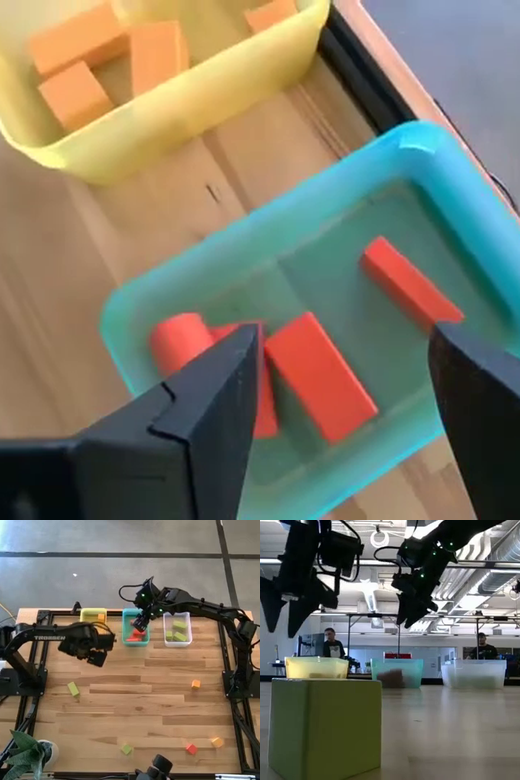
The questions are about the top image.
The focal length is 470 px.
(1) Please find the distance between the teal bin at pixel [491, 260] and the gripper's fingertips. Write numbers in words.
Solution: one hundred sixty-nine millimetres
